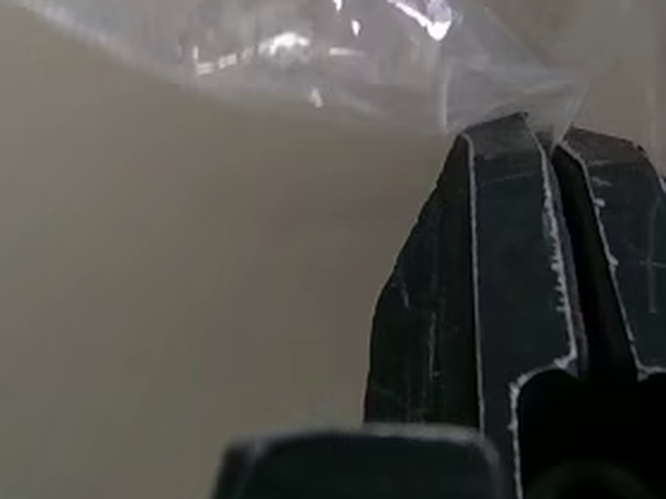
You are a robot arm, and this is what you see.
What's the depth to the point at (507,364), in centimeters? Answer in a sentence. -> The point at (507,364) has a depth from the camera of 6.3 cm.
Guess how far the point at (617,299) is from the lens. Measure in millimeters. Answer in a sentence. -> From the viewpoint of this photo, the point at (617,299) is 67 mm away.
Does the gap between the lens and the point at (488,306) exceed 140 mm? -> No.
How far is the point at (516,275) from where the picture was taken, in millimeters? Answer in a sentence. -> In this image, the depth of the point at (516,275) is roughly 68 mm.
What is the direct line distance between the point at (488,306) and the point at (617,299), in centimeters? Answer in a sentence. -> The real-world distance between the point at (488,306) and the point at (617,299) is approximately 0.9 cm.
